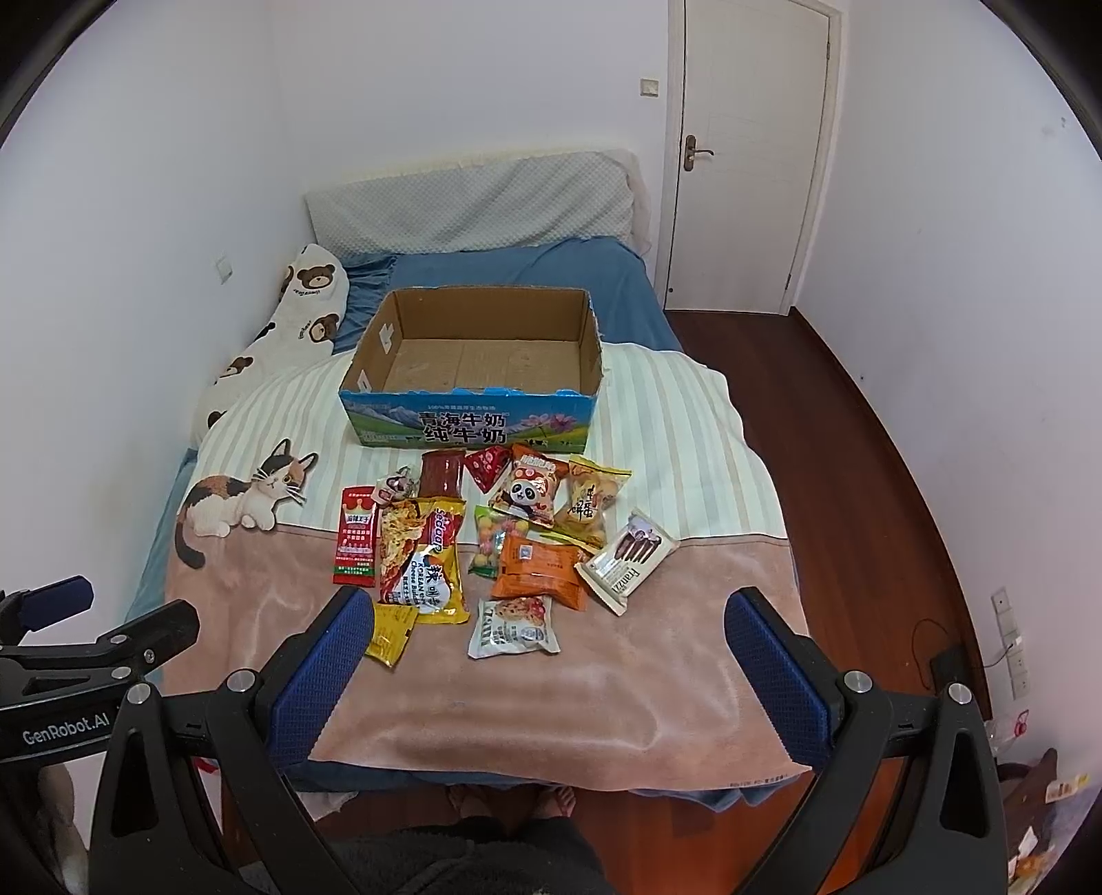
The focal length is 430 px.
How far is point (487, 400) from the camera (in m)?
0.50
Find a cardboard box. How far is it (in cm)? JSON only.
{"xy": [449, 365], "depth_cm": 66.1}
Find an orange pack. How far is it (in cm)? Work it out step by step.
Location: (529, 566)
Edges: (499, 564), (581, 582)
Apparent size = √((581 - 499)² + (582 - 564)²) = 84 px
Actual size ≈ 9.5 cm
Distance from the camera = focal length × actual size / apparent size = 430 × 9.5 / 84 = 48.6 cm
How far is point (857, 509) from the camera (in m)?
1.40
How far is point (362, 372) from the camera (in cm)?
54.7
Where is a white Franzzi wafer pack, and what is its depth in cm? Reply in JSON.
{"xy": [640, 545], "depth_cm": 49.0}
